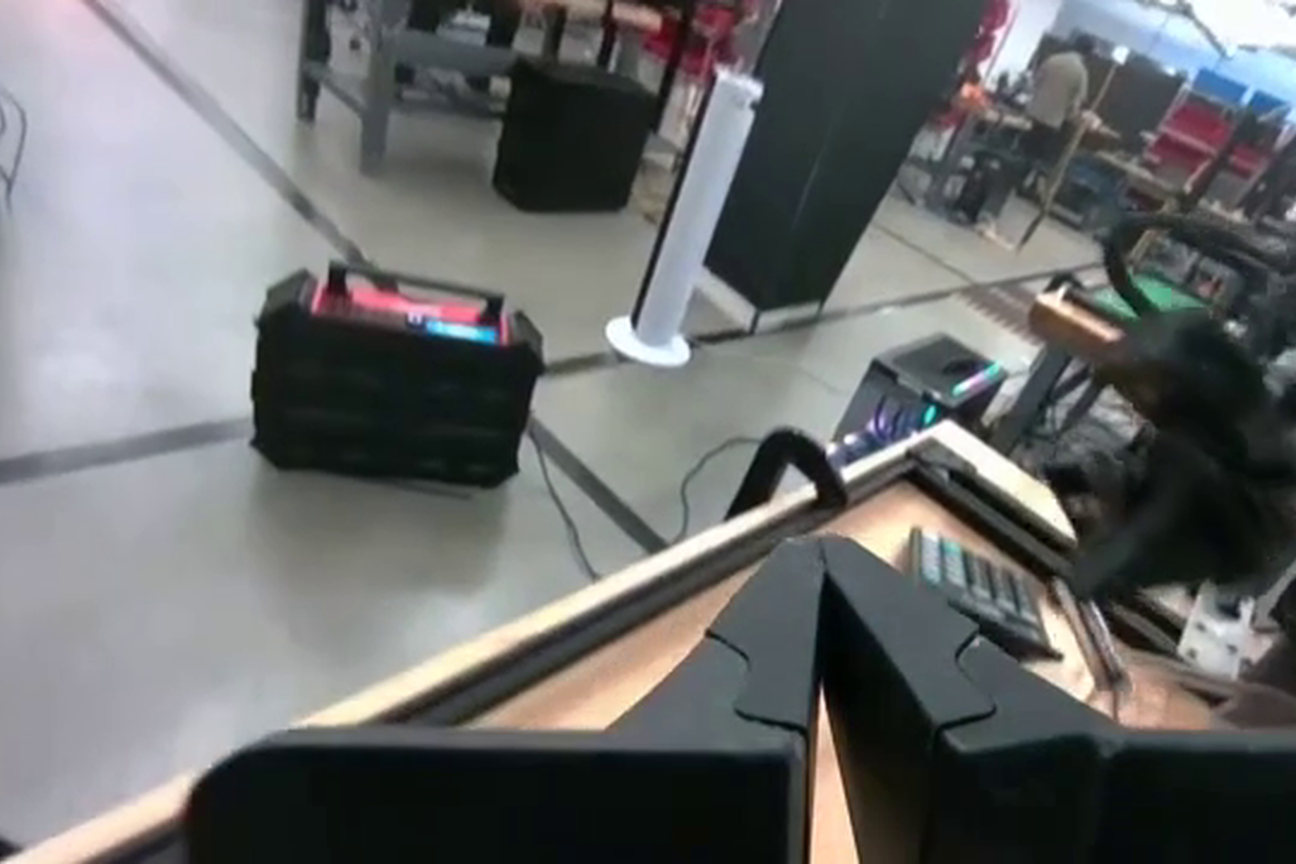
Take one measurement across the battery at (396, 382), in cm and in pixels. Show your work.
True size ≈ 47.3 cm
Edges: (387, 476), (407, 276)
Apparent size = √((407 − 387)² + (476 − 276)²) = 201 px
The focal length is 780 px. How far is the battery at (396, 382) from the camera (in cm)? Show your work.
Depth = focal length × true size / apparent size = 780 × 47.3 / 201 = 183.6 cm
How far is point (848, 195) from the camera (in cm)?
342.4
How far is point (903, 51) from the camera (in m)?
3.050
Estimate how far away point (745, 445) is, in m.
2.614
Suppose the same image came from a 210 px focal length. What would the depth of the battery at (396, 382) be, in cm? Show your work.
Depth = focal length × true size / apparent size = 210 × 47.3 / 201 = 49.4 cm
